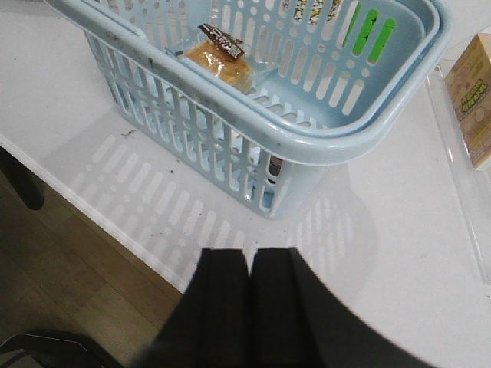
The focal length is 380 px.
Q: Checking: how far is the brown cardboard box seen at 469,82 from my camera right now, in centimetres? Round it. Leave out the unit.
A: 48
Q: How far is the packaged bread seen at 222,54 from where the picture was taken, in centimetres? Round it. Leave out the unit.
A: 45
